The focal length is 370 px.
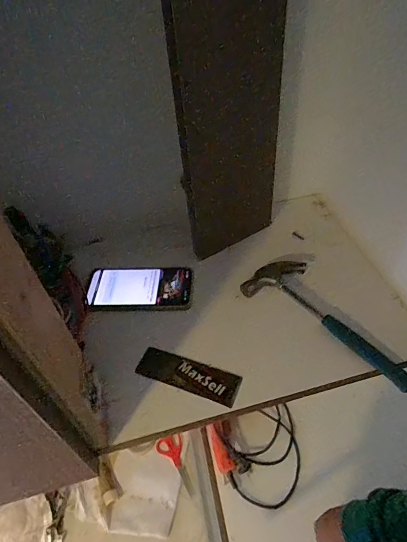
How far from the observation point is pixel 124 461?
3.146 ft

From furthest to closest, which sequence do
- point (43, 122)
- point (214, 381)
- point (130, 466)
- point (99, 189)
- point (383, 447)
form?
1. point (130, 466)
2. point (383, 447)
3. point (99, 189)
4. point (43, 122)
5. point (214, 381)

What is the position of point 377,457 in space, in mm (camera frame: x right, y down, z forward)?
(397, 424, 846)

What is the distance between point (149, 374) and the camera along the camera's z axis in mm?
477

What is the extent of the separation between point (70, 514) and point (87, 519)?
45mm

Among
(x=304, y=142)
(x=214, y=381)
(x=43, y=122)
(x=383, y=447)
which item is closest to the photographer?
(x=214, y=381)

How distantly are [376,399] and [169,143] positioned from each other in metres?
0.736

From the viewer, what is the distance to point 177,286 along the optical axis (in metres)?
0.561

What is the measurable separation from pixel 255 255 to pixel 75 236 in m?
0.286

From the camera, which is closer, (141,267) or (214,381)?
(214,381)

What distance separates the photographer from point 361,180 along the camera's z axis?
22.89 inches

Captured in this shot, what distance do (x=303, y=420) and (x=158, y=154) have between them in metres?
0.752

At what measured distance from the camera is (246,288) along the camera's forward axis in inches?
22.09

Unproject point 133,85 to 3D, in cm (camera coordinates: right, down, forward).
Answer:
(-10.0, -26.4, 52.8)

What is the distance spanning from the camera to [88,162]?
55.7 cm

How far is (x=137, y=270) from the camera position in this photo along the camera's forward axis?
0.593 meters

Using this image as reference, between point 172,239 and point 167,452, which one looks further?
point 167,452

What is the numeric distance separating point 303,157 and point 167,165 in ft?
0.991

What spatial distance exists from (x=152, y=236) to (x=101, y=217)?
84 millimetres

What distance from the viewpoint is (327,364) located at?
48.1 centimetres

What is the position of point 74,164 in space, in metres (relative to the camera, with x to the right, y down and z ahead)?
(-0.191, -0.159, 0.551)

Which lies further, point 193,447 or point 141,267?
point 193,447

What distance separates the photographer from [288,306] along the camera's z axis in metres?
0.532
